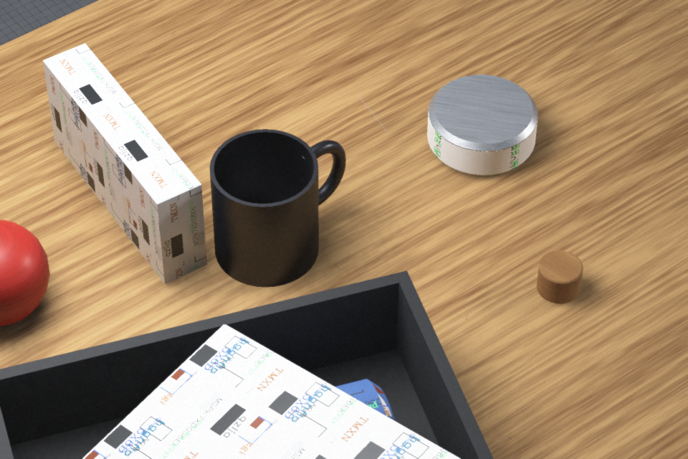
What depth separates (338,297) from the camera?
4.479 ft

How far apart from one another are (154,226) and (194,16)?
29.6cm

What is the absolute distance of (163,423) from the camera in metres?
1.27

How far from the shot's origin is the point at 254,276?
146.3 centimetres

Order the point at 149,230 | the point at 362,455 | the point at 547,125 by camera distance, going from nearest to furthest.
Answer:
the point at 362,455 < the point at 149,230 < the point at 547,125

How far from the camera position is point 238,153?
146.5 cm

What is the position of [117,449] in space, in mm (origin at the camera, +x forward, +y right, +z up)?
(1264, -144, -139)

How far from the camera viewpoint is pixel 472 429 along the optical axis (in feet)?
4.23

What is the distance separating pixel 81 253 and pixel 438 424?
31.4 centimetres

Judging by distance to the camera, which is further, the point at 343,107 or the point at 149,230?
the point at 343,107

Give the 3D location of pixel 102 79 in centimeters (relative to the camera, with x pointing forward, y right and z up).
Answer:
(149.3, -18.1, 11.2)

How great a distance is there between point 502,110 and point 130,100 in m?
0.29

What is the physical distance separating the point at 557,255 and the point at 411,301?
15.0cm

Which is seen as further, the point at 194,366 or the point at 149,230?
the point at 149,230

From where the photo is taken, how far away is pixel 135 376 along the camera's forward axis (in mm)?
1358

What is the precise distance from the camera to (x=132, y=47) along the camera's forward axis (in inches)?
64.82

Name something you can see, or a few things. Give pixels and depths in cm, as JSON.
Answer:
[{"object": "box", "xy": [126, 163], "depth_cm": 143.4}, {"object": "cylinder", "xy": [559, 277], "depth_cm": 144.6}]

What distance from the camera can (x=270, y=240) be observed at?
143.3cm
